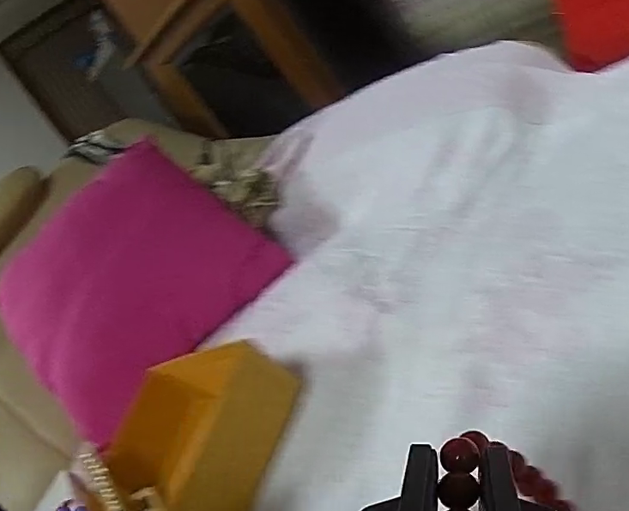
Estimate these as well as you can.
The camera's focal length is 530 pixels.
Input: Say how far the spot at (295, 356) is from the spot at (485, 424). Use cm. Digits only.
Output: 23.4
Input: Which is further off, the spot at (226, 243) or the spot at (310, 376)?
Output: spot at (226, 243)
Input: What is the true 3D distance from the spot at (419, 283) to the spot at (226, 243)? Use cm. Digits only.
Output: 35.4
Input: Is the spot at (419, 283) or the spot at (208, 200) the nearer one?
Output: spot at (419, 283)
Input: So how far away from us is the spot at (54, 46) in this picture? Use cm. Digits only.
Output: 426.1
